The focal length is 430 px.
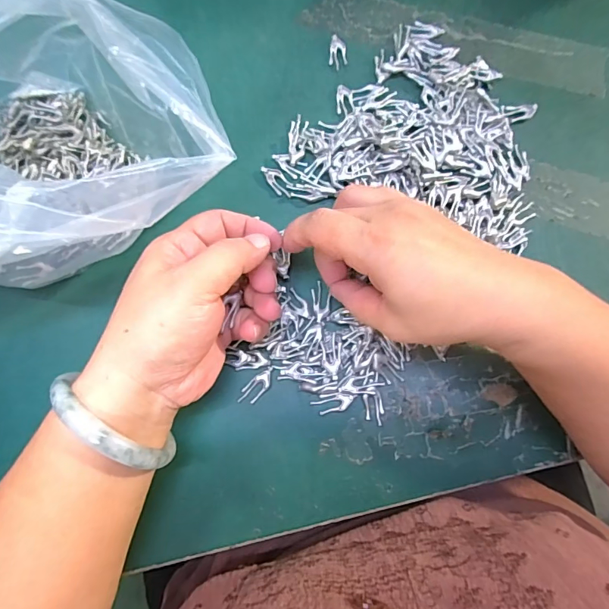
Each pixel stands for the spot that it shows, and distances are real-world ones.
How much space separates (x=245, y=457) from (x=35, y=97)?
28.2 cm

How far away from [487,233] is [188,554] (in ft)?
0.883

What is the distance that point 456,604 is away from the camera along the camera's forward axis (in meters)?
0.172

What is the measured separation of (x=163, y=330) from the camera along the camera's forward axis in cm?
19.5

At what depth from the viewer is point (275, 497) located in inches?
10.22

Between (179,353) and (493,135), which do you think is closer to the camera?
(179,353)

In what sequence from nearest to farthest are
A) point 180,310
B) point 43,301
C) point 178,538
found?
point 180,310, point 178,538, point 43,301

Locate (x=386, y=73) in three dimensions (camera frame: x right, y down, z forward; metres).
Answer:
(0.061, -0.170, 0.320)

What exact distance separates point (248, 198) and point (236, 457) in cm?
17.1

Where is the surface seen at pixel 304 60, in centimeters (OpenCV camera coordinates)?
(0.0, -18.3, 32.5)

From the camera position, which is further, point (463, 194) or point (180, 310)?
point (463, 194)

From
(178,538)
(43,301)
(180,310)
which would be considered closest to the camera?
(180,310)

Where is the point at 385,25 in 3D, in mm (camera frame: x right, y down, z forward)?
(62, -213, 331)

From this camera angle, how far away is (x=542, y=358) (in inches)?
8.38

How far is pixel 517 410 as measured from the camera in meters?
0.273

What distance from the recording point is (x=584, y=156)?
0.311 meters

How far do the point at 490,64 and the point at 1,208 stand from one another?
0.329 metres

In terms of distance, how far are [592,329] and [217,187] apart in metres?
0.237

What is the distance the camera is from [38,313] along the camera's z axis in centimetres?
28.4

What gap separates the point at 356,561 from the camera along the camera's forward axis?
21.3 centimetres

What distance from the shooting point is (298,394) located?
0.272 m

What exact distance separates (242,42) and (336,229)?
0.673 ft

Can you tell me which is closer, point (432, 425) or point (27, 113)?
point (432, 425)
